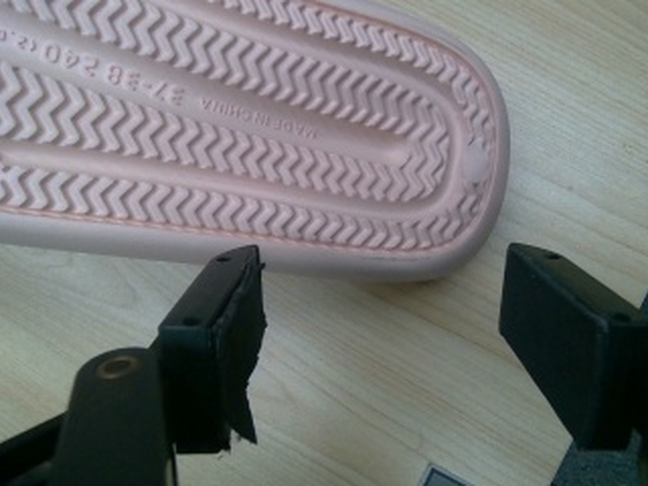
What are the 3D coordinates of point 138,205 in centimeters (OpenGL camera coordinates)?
(-5.3, 1.1, -12.9)

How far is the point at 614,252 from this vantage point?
0.558ft

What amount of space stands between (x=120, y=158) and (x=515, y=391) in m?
0.162

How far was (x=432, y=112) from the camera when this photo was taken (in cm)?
15.0

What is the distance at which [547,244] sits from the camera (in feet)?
0.572

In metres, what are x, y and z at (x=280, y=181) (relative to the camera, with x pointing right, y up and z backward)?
(-0.013, 0.019, -0.139)

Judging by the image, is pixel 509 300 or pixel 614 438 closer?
pixel 614 438

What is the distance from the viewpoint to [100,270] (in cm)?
19.9

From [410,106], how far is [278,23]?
5.0 cm

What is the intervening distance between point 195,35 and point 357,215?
72 mm

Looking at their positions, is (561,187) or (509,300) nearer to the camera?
(509,300)

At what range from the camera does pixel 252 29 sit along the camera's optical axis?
0.441 ft

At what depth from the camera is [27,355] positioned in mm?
198

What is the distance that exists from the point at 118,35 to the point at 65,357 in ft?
0.458

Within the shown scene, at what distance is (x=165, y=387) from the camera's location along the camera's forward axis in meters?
0.068

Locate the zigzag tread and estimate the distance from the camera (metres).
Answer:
[221,130], 0.135 metres

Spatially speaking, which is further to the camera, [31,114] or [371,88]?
[371,88]

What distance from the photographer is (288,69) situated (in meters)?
0.138
